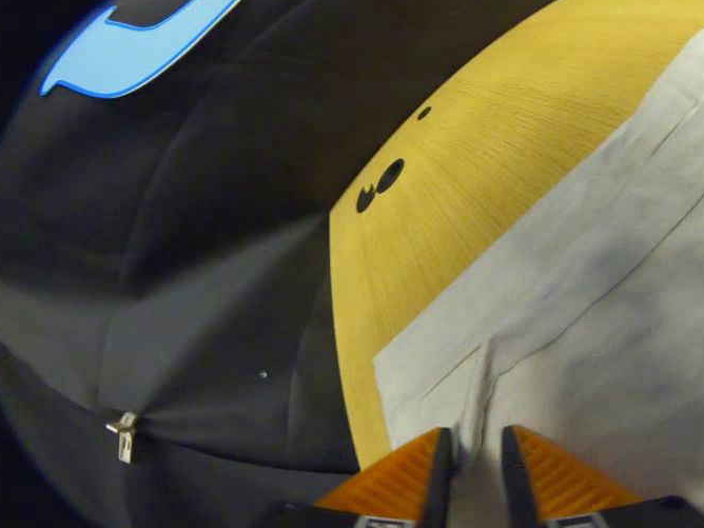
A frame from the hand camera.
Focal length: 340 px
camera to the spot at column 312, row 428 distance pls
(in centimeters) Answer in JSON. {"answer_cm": 47.2}
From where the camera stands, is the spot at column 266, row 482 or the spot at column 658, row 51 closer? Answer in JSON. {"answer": "spot at column 658, row 51"}
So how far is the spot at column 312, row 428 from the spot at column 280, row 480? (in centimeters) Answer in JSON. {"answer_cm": 11.4}
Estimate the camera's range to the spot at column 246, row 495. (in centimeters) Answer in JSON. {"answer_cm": 38.5}
